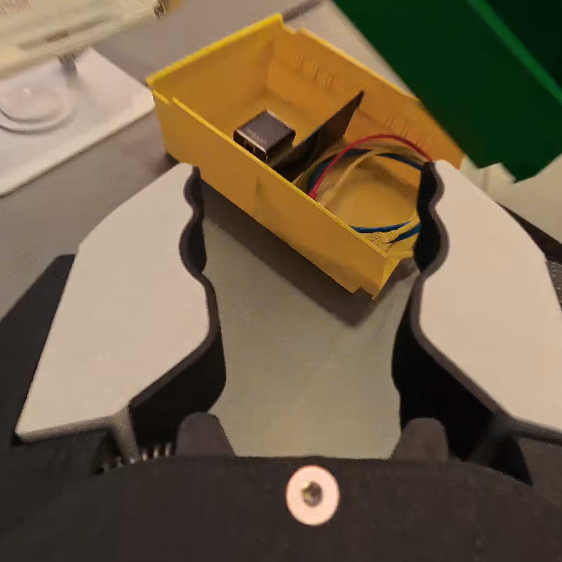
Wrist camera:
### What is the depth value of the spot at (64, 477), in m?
~0.063 m

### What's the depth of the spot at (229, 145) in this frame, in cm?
~38.3 cm

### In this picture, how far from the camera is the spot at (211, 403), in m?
~0.084 m

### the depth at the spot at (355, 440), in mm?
~392 mm

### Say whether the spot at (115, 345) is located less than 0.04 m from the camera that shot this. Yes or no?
No

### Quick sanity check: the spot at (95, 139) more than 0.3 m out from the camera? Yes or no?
Yes

